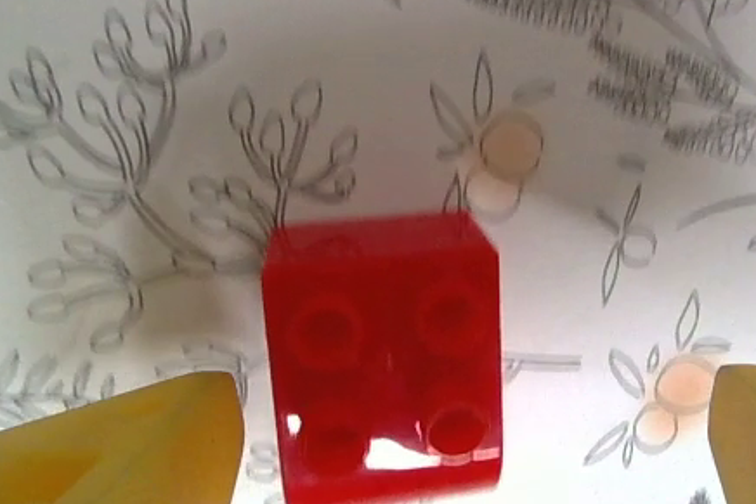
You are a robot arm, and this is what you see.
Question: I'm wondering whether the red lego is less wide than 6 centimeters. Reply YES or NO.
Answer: YES

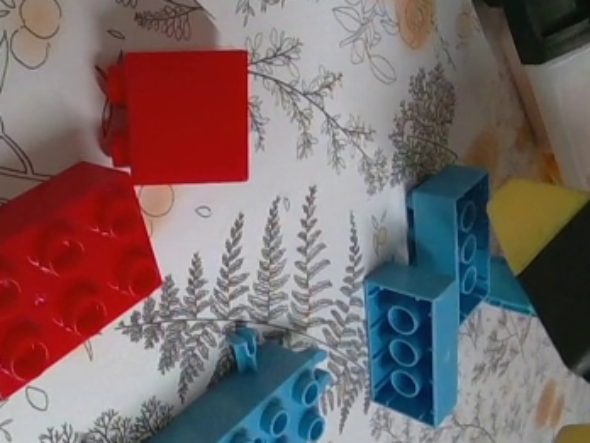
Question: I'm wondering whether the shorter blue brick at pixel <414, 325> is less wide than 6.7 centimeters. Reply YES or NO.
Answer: YES

